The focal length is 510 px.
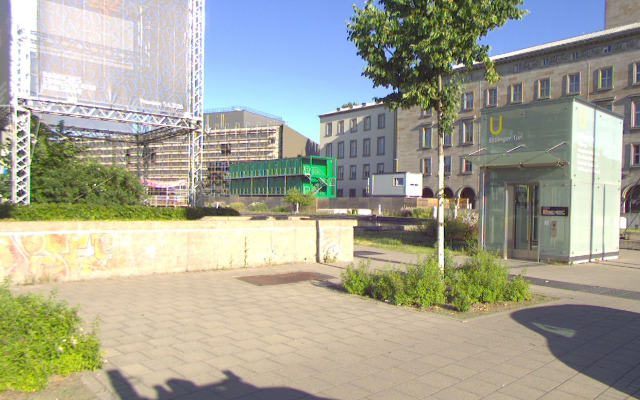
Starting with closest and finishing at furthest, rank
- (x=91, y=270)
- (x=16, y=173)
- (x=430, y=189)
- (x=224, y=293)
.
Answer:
(x=224, y=293) < (x=91, y=270) < (x=16, y=173) < (x=430, y=189)

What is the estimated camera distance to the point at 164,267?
9.30 meters

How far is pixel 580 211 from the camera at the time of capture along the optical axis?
13.1m

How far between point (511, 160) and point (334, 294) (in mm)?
8591

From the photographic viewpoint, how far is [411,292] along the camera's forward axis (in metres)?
7.16

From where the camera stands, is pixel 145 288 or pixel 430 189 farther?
pixel 430 189

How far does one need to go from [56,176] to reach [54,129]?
1.87 m

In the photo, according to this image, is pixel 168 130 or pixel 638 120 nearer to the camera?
pixel 168 130

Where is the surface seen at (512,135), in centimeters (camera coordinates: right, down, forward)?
(547, -178, 1427)

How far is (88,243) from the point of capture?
856 cm

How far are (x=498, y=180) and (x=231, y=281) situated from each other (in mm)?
9214

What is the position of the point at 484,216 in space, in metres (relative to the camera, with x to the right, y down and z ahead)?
(4.86, 0.46, 14.83)

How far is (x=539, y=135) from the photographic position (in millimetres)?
13684

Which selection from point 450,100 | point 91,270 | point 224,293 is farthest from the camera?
point 91,270

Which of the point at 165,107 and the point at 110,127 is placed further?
the point at 110,127

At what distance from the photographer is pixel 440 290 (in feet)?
23.5

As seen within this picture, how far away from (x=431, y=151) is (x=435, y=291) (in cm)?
6806

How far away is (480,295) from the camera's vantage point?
7550 mm

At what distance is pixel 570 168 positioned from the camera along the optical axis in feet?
42.5

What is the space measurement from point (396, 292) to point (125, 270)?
470 centimetres

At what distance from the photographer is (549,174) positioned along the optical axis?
13426mm

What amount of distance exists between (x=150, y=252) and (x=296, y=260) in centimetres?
317

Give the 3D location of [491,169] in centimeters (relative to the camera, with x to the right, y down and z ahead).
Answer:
(504, -86, 1481)
